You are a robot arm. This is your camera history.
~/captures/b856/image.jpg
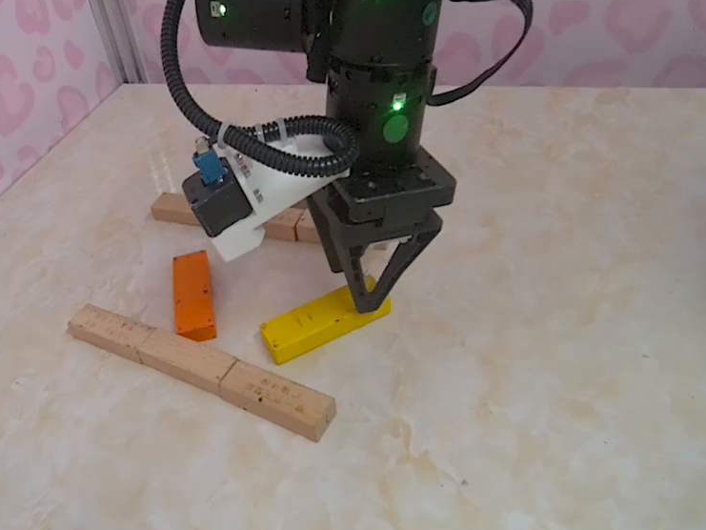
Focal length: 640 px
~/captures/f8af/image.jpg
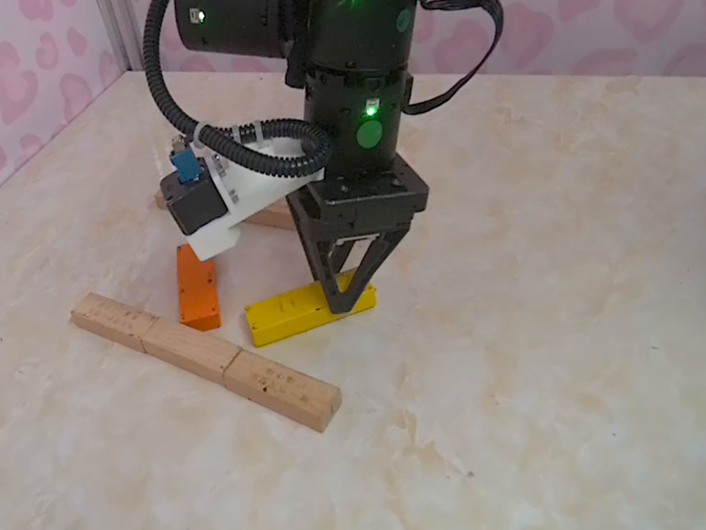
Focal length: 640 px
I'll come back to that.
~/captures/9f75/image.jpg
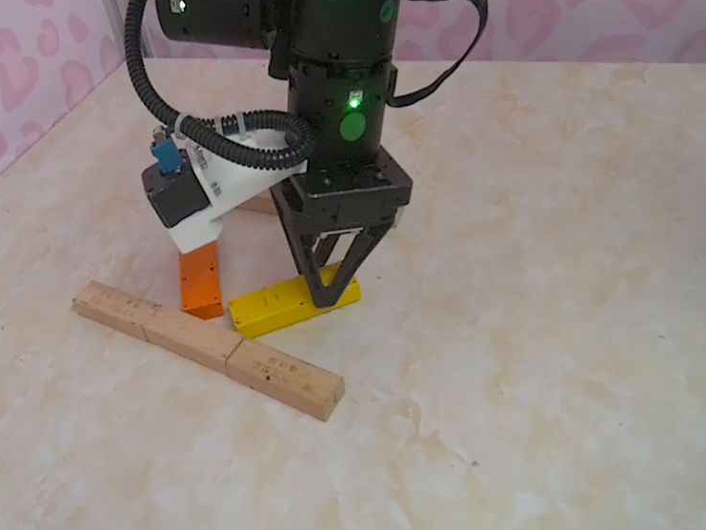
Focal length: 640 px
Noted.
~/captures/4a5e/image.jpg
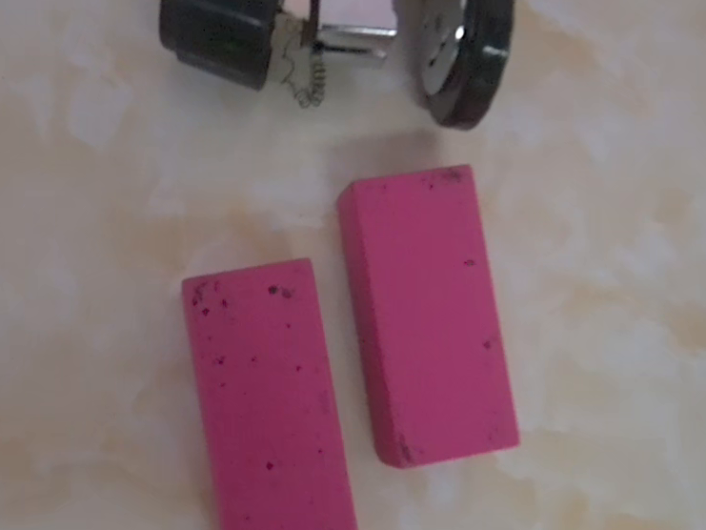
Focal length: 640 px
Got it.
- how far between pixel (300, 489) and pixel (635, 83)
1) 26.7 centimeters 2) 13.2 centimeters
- 2
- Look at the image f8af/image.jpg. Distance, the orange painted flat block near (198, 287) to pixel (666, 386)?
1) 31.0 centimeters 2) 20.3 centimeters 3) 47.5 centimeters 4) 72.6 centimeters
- 1
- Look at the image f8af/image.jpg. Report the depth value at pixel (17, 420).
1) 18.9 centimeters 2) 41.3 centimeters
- 2
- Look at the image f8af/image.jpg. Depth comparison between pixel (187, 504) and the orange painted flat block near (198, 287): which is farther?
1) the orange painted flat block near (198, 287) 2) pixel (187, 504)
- 1
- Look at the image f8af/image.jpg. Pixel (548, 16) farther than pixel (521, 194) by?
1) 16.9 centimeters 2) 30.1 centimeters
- 1
